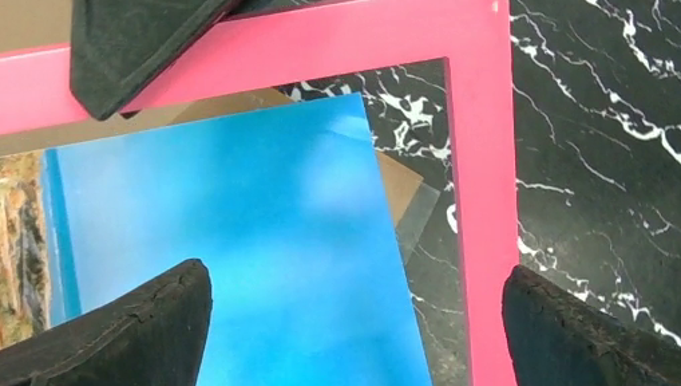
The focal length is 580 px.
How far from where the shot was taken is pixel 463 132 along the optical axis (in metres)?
0.187

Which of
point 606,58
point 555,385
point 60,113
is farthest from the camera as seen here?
point 606,58

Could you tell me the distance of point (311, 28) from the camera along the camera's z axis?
0.171 meters

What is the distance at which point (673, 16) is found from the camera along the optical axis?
1.390 feet

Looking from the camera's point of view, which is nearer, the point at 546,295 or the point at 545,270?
the point at 546,295

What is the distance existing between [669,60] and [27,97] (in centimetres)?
42.1

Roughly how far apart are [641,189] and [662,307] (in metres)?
0.082

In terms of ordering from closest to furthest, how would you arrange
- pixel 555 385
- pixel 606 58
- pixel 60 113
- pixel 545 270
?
pixel 555 385 → pixel 60 113 → pixel 545 270 → pixel 606 58

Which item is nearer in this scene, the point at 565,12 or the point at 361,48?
the point at 361,48

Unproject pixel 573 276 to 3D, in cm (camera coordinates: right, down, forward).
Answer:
(15.6, 5.6, 37.8)

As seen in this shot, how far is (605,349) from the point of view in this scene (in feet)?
0.286

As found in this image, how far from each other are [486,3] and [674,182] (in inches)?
11.79

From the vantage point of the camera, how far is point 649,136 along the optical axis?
0.403 metres

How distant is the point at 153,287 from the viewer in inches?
4.79

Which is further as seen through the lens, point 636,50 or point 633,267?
point 636,50

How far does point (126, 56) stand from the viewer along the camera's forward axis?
0.522ft

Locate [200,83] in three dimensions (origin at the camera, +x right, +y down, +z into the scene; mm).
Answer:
(-41, -32, 173)

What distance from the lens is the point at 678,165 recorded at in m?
0.400

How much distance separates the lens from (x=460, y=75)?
181mm

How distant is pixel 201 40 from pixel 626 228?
330mm

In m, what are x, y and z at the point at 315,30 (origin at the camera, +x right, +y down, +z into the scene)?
(-0.007, -0.048, 0.172)

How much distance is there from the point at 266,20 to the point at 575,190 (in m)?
0.291

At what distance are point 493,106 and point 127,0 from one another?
11.2 centimetres
